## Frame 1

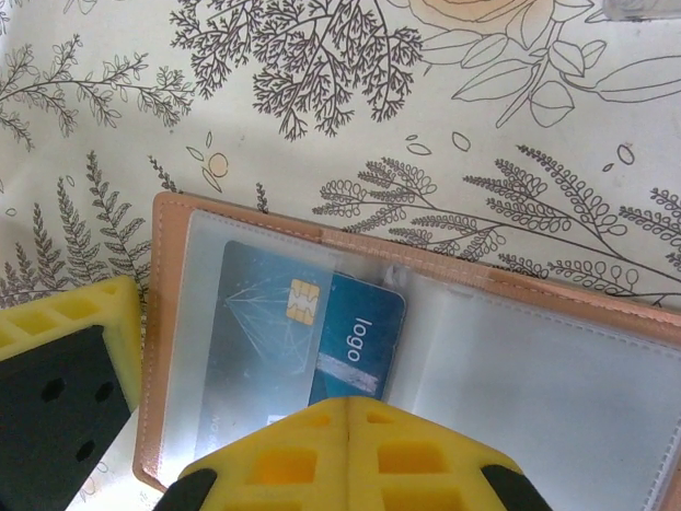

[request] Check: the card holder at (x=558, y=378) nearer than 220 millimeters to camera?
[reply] yes
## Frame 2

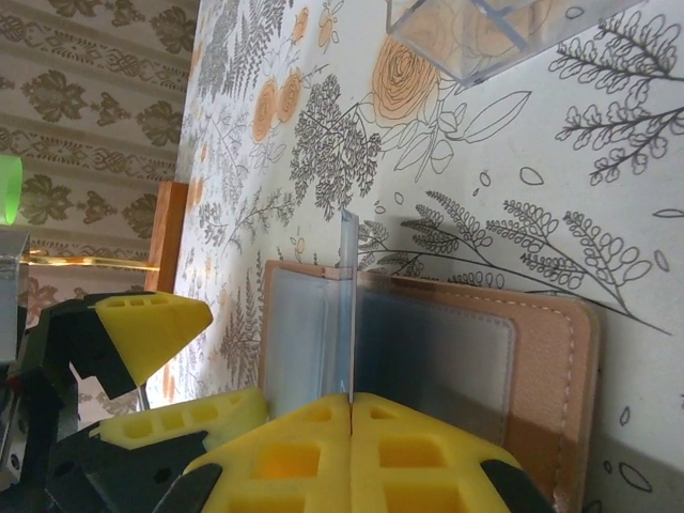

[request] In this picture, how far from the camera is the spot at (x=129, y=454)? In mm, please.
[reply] 136
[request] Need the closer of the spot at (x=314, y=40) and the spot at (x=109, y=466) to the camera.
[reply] spot at (x=109, y=466)
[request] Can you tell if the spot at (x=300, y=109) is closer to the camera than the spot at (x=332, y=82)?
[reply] no
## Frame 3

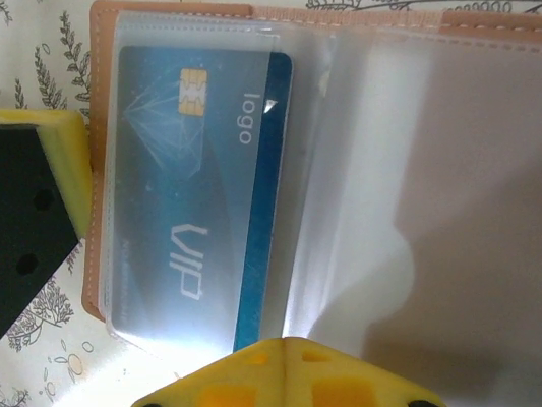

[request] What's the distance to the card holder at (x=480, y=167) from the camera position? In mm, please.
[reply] 74
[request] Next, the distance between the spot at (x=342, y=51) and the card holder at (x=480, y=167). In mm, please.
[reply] 37
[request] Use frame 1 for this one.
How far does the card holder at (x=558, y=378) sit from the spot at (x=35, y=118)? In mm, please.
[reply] 196
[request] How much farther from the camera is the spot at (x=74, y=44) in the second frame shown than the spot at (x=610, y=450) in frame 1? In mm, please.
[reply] 474
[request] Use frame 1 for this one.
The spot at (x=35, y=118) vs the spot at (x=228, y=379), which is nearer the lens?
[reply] spot at (x=228, y=379)
